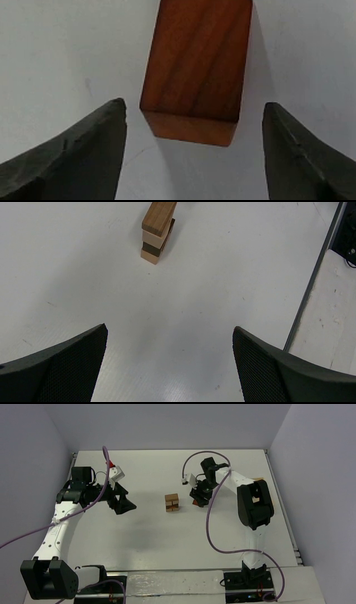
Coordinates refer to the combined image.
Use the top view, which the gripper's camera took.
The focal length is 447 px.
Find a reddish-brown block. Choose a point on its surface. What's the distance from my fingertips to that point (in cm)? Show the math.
Where the fingertips would meet: at (192, 111), depth ≈ 14.9 cm
Reddish-brown block: at (198, 58), depth ≈ 13.8 cm
Ahead = object depth - fingertip depth = 13.8 - 14.9 = -1.1 cm
Right of the fingertips ≈ 0.2 cm
Down from the fingertips ≈ -1.8 cm
Distance = √(ahead² + right² + down²) = √((-1.1)² + 0.2² + (-1.8)²) = 2.1 cm
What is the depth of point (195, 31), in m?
0.140
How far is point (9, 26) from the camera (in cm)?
15.6
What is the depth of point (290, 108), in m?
0.159
